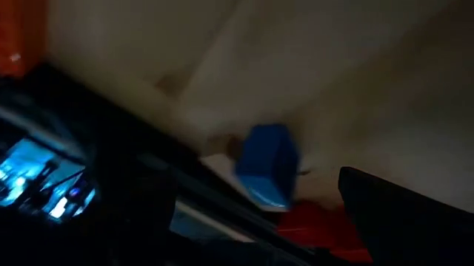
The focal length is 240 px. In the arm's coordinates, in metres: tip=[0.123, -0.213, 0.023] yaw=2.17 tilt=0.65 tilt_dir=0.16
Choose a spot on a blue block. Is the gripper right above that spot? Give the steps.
Blue block: at (269, 161)
Going straight down, the gripper lands at: (265, 161)
Gap right in the image: about 0.001 m
Gap up in the image: about 0.000 m
Image right, in the arm's axes = (cos(yaw), sin(yaw)) = (cos(2.17), sin(2.17)) = (-0.564, 0.826)
Image up, in the arm's axes = (-sin(yaw), cos(yaw)) = (-0.826, -0.564)
Move = gap right * image right + gap up * image up = 0.001 * (-0.564, 0.826) + 0.000 * (-0.826, -0.564) = (-0.001, 0.001) m
Goal = tip + move = (0.123, -0.213) + (-0.001, 0.001) = (0.122, -0.212) m
Length of the move = sqrt((-0.001)^2 + 0.001^2) = 0.001 m
Lined up (within 0.02 m)? 0.001 < 0.02, so yes
